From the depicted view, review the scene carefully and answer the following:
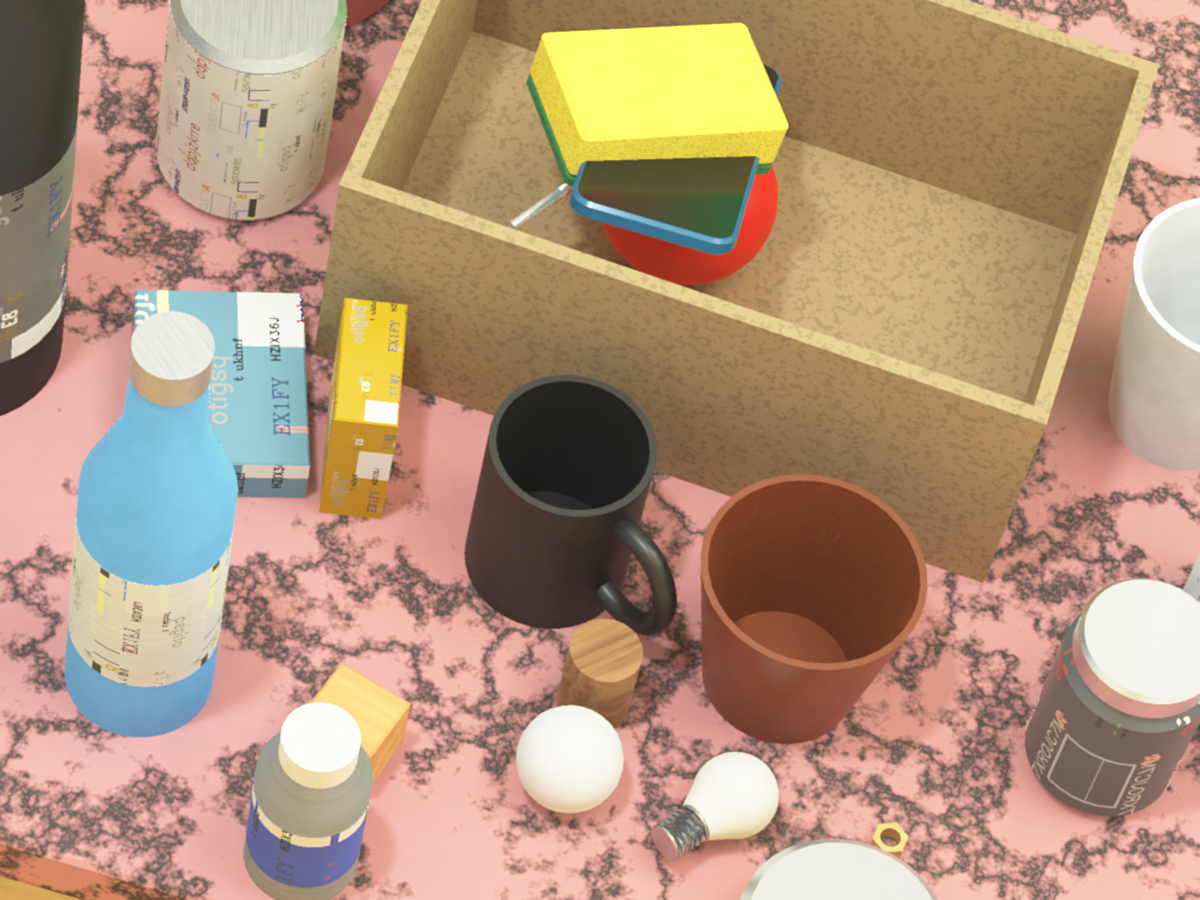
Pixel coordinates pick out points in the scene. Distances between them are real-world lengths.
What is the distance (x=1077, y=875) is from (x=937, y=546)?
0.508 ft

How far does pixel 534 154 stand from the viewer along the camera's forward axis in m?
1.947

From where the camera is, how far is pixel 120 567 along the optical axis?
1659mm

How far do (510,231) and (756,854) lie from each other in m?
0.269

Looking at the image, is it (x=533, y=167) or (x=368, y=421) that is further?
(x=533, y=167)

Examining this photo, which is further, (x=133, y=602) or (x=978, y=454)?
(x=978, y=454)

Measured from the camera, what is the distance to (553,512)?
174.4cm

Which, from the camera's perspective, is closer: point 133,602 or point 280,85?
point 133,602

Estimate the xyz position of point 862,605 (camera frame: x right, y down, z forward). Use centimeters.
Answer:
(10.7, 6.4, 180.4)

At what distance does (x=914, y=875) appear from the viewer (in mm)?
1734

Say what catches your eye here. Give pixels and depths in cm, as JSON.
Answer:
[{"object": "box", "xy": [363, 408], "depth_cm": 177.7}, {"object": "can", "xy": [248, 102], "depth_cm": 183.5}]

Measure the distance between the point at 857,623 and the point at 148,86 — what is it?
0.405m

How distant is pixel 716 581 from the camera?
1.785 metres

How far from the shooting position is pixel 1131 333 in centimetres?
185.2

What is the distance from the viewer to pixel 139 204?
190.6cm

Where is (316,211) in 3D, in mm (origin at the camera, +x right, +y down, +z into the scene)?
(-123, -104, 1917)

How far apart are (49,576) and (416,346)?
0.183 meters

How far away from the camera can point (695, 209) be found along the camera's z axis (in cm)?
180.3
